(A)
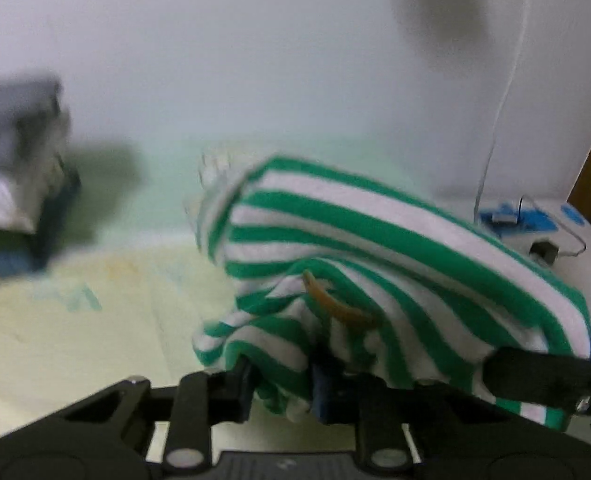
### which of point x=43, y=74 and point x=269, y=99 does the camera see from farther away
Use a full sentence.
Between point x=43, y=74 and point x=269, y=99, the greater distance from the camera belongs to point x=269, y=99.

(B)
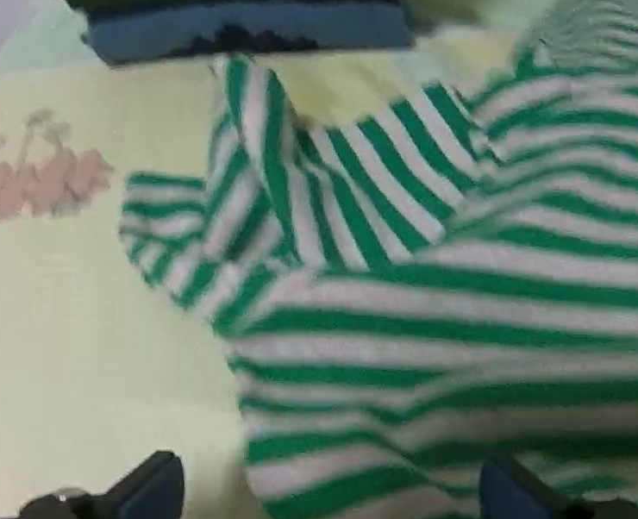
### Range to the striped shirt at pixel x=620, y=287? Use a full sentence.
The picture puts the striped shirt at pixel x=620, y=287 at a depth of 8.6 inches.

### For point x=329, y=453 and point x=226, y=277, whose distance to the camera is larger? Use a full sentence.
Of point x=329, y=453 and point x=226, y=277, the one sitting further away is point x=226, y=277.

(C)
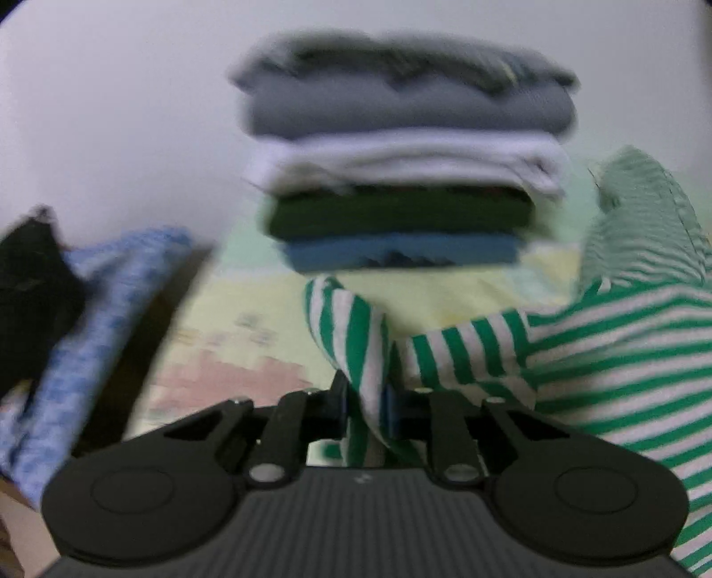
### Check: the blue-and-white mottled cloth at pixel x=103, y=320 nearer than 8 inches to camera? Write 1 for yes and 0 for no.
0

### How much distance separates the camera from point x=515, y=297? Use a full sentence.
The distance from the camera to point x=515, y=297 is 9.0 inches.

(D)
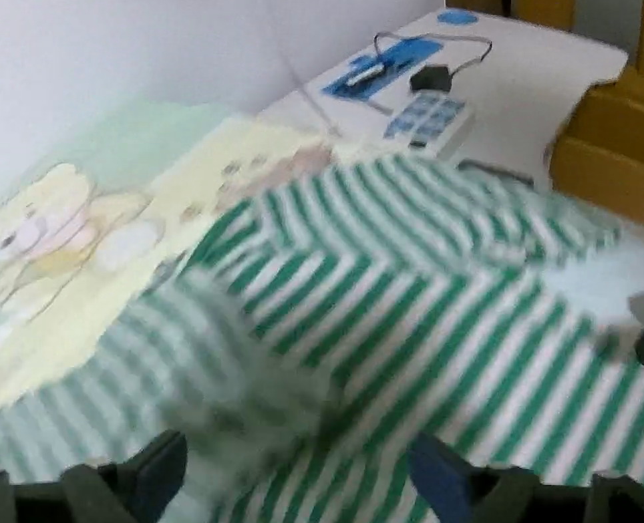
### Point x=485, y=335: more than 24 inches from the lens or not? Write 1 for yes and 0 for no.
0

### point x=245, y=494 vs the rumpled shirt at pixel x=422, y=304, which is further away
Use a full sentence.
Looking at point x=245, y=494 and the rumpled shirt at pixel x=422, y=304, the one further back is the rumpled shirt at pixel x=422, y=304.

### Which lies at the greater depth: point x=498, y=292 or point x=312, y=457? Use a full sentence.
Measured from the camera, the farther of point x=498, y=292 and point x=312, y=457 is point x=498, y=292.

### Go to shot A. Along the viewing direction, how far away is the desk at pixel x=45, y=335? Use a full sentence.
Along the camera's viewing axis, the desk at pixel x=45, y=335 is 8.7 inches out.

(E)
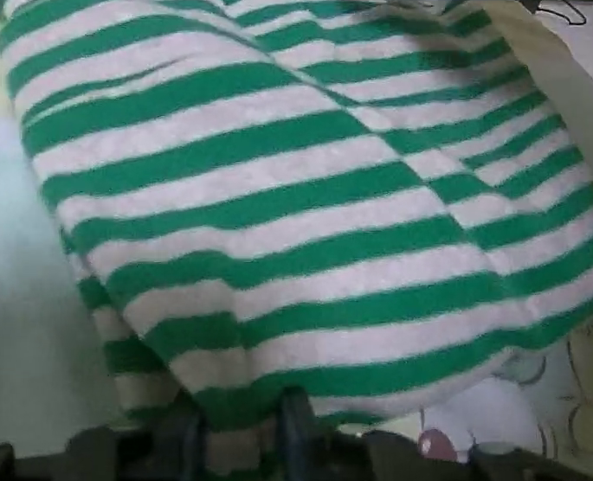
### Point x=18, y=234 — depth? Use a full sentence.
The depth at point x=18, y=234 is 6.9 inches.

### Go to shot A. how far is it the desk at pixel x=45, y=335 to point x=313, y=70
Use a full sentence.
The distance separating the desk at pixel x=45, y=335 and point x=313, y=70 is roughly 19.9 inches.

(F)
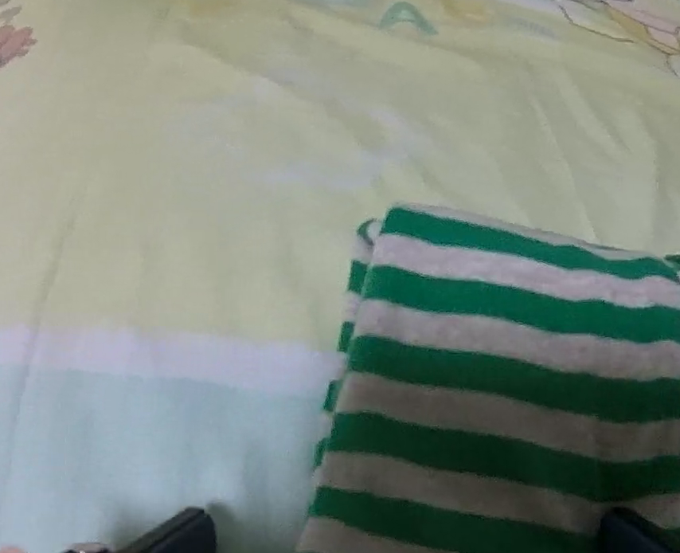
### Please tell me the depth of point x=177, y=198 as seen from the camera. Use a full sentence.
Point x=177, y=198 sits 8.7 inches from the camera.

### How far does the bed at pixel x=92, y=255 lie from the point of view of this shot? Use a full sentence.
From the lens, the bed at pixel x=92, y=255 is about 7.9 inches away.

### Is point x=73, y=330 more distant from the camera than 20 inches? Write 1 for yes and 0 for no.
0

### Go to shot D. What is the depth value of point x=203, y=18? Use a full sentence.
In camera coordinates, point x=203, y=18 has a depth of 25.2 inches.

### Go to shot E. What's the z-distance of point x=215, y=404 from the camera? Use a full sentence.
The picture puts point x=215, y=404 at a depth of 5.8 inches.

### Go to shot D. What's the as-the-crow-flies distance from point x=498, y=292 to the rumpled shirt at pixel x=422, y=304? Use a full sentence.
The real-world distance between point x=498, y=292 and the rumpled shirt at pixel x=422, y=304 is approximately 1.9 inches.

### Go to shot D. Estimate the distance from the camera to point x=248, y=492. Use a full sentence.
The depth at point x=248, y=492 is 8.0 inches.

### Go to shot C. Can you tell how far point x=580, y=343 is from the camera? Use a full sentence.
Point x=580, y=343 is at a depth of 6.7 inches.

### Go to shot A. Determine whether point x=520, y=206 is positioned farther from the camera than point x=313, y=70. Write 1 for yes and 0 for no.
1

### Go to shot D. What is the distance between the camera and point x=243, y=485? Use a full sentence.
The distance from the camera to point x=243, y=485 is 8.1 inches.

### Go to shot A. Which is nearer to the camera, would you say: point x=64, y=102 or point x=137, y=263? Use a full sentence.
Depth-wise, of point x=64, y=102 and point x=137, y=263, the nearer is point x=137, y=263.

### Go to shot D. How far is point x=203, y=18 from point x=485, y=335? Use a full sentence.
Measured point to point, point x=203, y=18 and point x=485, y=335 are 23.6 inches apart.

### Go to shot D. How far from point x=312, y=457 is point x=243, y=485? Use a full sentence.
distance from point x=243, y=485 to point x=312, y=457 is roughly 1.4 inches

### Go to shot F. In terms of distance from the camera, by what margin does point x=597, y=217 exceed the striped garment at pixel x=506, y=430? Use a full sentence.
Along the viewing axis, point x=597, y=217 lies beyond the striped garment at pixel x=506, y=430 by 4.6 inches.

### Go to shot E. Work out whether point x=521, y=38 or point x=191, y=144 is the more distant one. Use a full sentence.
Of point x=521, y=38 and point x=191, y=144, the more remote from the camera is point x=521, y=38.

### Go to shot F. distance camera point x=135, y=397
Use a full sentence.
From the lens, point x=135, y=397 is about 6.7 inches away.

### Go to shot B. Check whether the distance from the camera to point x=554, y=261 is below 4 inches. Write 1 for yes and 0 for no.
0

